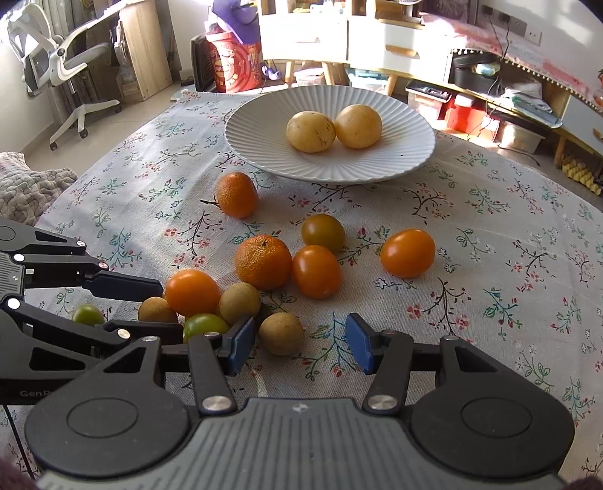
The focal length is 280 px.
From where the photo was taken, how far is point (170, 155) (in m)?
0.291

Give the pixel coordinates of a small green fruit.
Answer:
(88, 315)

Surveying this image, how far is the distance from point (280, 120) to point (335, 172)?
0.123 meters

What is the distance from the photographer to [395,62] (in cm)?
83.5

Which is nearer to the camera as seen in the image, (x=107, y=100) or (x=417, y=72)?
(x=417, y=72)

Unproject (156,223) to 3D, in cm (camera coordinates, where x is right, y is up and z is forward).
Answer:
(-12.6, 2.9, 22.6)

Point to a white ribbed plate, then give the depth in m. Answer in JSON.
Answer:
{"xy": [407, 151], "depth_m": 0.234}

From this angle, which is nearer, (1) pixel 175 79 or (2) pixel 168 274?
(2) pixel 168 274

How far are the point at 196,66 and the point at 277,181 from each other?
1.283 m

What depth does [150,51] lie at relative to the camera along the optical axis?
1.226 metres

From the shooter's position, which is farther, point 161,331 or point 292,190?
point 292,190

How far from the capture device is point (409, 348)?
0.082 meters

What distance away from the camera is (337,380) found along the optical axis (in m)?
0.144

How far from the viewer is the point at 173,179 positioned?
10.25 inches

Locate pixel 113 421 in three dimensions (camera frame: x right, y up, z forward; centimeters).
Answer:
(-3.9, -3.5, 4.1)

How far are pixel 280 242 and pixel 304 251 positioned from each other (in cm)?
1.7

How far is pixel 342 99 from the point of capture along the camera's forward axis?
1.010 ft

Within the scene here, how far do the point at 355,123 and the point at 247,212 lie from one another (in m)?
0.140

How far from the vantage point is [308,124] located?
25.0 cm
